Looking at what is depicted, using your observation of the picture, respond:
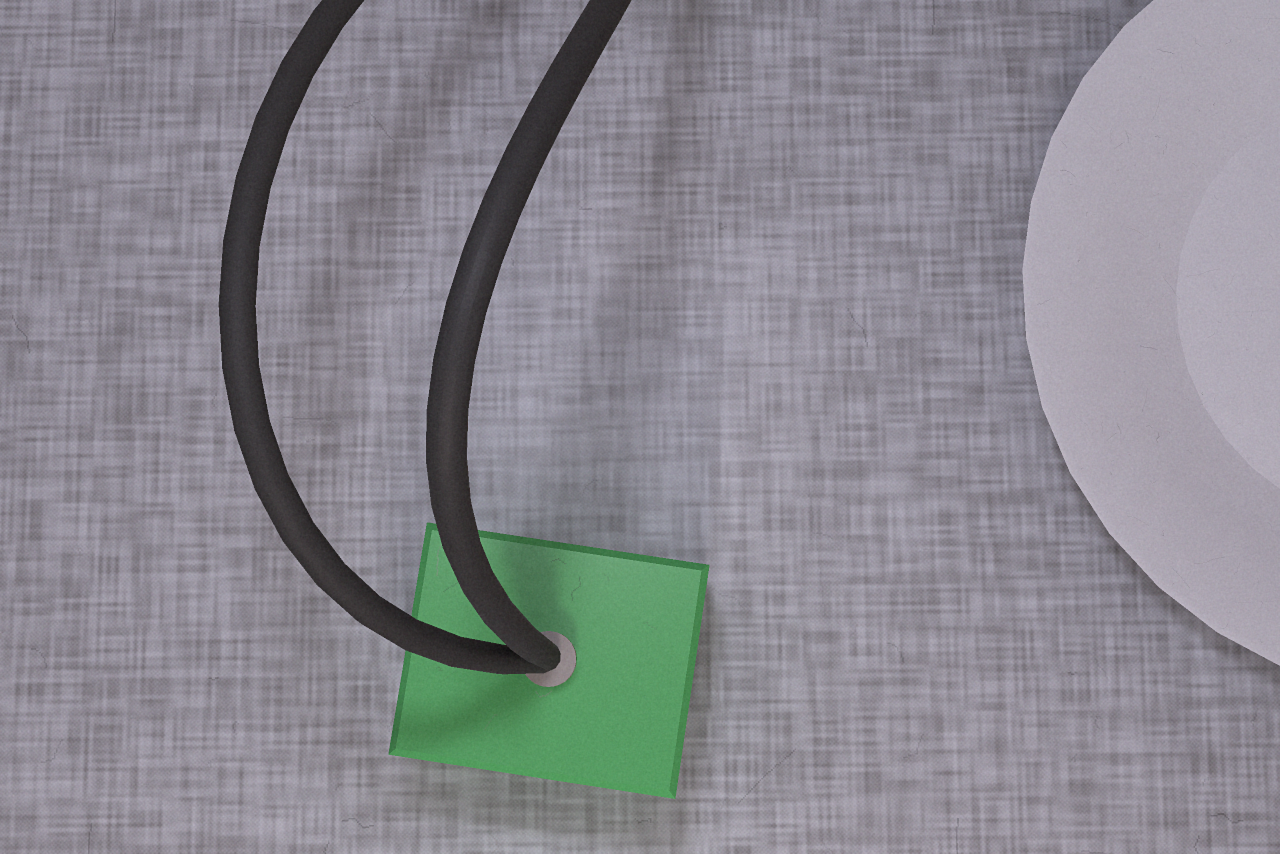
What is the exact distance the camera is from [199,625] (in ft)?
1.867

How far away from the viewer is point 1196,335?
1.881 feet

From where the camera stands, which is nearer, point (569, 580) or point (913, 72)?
point (569, 580)

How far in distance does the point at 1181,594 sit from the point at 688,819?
0.516ft

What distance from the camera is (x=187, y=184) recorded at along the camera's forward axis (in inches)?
23.11

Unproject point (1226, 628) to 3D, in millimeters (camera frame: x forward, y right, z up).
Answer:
(542, 167, -58)

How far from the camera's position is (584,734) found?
0.507m

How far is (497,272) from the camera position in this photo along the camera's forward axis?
36.1cm

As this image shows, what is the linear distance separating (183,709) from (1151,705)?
0.288 metres

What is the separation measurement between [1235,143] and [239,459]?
0.319 meters

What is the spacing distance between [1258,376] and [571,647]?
227mm

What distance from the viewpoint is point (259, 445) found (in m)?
0.392

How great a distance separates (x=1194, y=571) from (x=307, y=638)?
261mm

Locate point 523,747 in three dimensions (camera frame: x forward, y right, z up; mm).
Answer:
(507, -31, -86)

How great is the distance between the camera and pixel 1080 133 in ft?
1.849

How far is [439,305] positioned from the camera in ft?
1.907

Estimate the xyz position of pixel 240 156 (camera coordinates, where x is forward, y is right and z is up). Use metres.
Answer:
(0.588, -0.124, 0.084)

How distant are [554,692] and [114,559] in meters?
0.153

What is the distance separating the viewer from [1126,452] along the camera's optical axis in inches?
21.91

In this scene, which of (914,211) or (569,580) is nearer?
(569,580)
